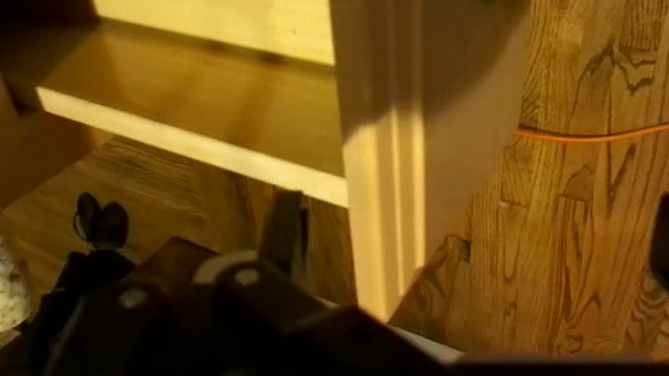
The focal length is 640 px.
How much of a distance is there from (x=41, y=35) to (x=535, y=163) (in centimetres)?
99.1

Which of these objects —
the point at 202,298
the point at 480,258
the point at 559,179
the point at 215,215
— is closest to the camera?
the point at 202,298

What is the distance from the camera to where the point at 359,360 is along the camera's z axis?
3.45 inches

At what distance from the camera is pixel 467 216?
135.8 cm

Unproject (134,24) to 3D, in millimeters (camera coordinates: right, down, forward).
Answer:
(-114, -94, 370)

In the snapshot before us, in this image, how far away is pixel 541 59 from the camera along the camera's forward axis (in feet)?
3.528

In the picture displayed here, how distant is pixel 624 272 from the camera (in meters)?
1.229

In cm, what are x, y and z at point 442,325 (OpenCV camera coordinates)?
(27.0, 34.4, 161.3)

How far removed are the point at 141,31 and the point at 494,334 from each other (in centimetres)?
133.0

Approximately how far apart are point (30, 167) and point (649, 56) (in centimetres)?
93.1

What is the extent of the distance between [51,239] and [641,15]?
2.097m

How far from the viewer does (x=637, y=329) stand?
50.65 inches

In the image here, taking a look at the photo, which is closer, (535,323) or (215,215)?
(535,323)

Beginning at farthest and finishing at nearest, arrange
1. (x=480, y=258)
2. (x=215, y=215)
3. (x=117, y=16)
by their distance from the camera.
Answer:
(x=215, y=215) > (x=480, y=258) > (x=117, y=16)

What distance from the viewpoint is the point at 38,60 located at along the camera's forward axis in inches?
13.76

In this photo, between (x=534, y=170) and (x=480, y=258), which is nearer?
(x=534, y=170)

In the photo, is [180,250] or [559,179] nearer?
[559,179]

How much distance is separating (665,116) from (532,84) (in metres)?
0.219

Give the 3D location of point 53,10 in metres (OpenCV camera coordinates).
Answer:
(-0.165, -0.105, 0.383)

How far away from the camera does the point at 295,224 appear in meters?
0.139

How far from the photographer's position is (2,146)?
328 millimetres

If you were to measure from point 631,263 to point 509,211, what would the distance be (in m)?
0.246

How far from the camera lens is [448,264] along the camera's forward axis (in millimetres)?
1474
